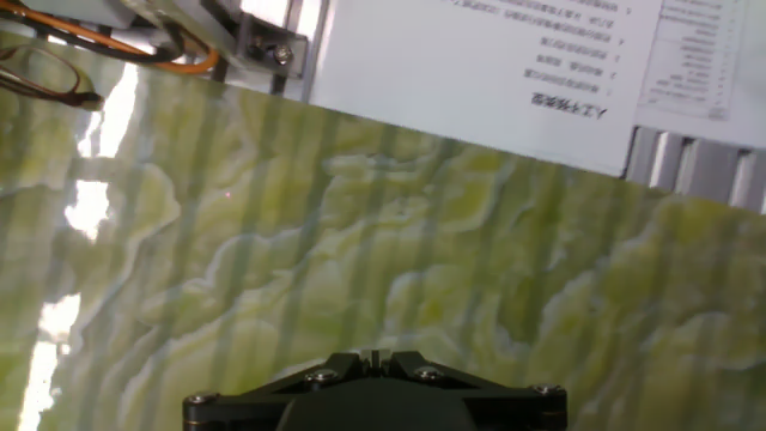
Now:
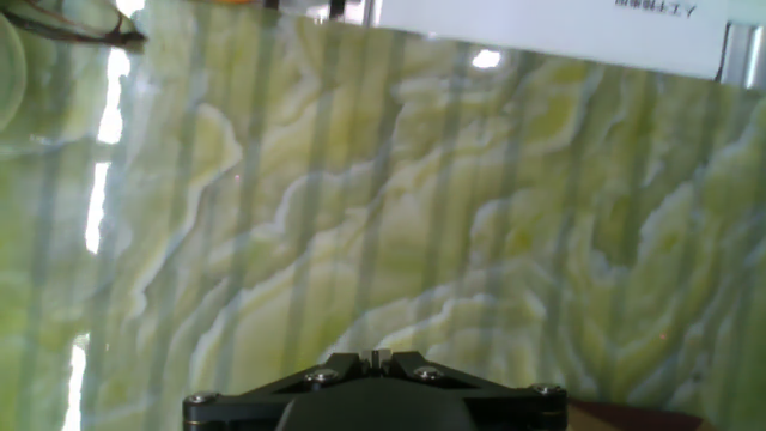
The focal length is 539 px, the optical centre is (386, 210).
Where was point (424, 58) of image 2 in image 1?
[354, 136]
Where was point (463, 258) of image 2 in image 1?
[378, 323]
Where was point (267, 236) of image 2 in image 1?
[197, 290]
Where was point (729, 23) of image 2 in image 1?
[636, 127]
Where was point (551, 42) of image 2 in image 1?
[471, 132]
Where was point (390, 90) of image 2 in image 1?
[322, 163]
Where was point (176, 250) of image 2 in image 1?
[112, 296]
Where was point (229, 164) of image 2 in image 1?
[167, 220]
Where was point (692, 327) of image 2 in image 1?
[586, 404]
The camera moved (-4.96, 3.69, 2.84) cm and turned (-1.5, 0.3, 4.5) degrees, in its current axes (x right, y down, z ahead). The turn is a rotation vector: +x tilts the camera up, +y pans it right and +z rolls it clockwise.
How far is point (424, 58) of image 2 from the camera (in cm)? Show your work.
Same point in image 1: (354, 136)
Lens distortion: small
With the camera's turn undone = (354, 136) rotated by (1.5, -0.3, -4.5) degrees = (345, 124)
Shift in x = 345 − 424 = -79 px
Pixels from centre = 345 − 386 = -41 px
Depth = (focal length × move right − pixels from centre × move ahead) / shift = (539 × (-4.96) − (-41) × 2.84) / (-79) = (-2673.44 − (-116.44)) / (-79) = -2557 / (-79) = 32.4 cm
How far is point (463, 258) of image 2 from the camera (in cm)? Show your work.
Same point in image 1: (378, 323)
Lens distortion: small
With the camera's turn undone = (378, 323) rotated by (1.5, -0.3, -4.5) degrees = (384, 309)
Shift in x = 384 − 463 = -79 px
Pixels from centre = 384 − 386 = -2 px
Depth = (focal length × move right − pixels from centre × move ahead) / shift = (539 × (-4.96) − (-2) × 2.84) / (-79) = (-2673.44 − (-5.68)) / (-79) = -2667.76 / (-79) = 33.8 cm
